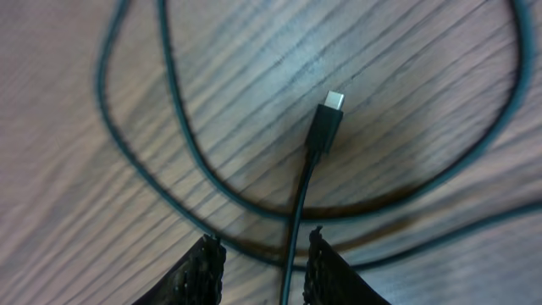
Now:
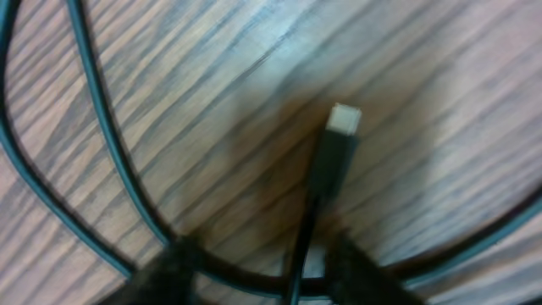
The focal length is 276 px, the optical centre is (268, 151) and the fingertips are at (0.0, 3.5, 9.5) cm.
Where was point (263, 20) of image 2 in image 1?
[281, 35]
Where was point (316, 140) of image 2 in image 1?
[315, 113]
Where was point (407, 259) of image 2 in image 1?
[372, 200]
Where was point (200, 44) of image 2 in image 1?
[239, 51]
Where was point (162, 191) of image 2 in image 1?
[210, 148]
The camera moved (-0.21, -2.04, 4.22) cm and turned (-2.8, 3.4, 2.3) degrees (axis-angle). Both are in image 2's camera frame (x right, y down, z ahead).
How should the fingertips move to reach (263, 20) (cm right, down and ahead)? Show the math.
In image 1: (281, 35)
Lens distortion: small
With the camera's turn undone = (281, 35) rotated by (2.8, -3.4, -2.3) degrees = (260, 19)
Shift in x = 260 - 263 = -3 px, too small to triangulate
Depth ≈ 8.6 cm
Right of the camera = (x - centre x) · depth / focal length = (263 - 268) · 8.6 / 276 = -0.2 cm
Down from the camera = (y - centre y) · depth / focal length = (20 - 151) · 8.6 / 276 = -4.1 cm
Offset = (right, down, depth) - fingertips = (-0.2, -4.1, 8.6) - (0.0, 3.5, 9.5) = (-0.2, -7.6, -0.9) cm
Between the fingers? no
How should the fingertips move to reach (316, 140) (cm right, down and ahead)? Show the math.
In image 1: (315, 113)
Lens distortion: small
With the camera's turn undone = (315, 113) rotated by (2.8, -3.4, -2.3) degrees = (297, 98)
Shift in y = 98 - 140 = -42 px
Pixels from centre = 98 - 151 = -53 px
Depth = (focal length · move down - pixels from centre · move ahead) / shift = (276 · (-2.04) - (-53) · 4.22) / (-42) = (-563.04 - (-223.66)) / (-42) = -339.38 / (-42) = 8.1 cm
Right of the camera = (x - centre x) · depth / focal length = (316 - 268) · 8.1 / 276 = 1.4 cm
Down from the camera = (y - centre y) · depth / focal length = (140 - 151) · 8.1 / 276 = -0.3 cm
Offset = (right, down, depth) - fingertips = (1.4, -0.3, 8.1) - (0.0, 3.5, 9.5) = (1.4, -3.8, -1.4) cm
Between the fingers? no
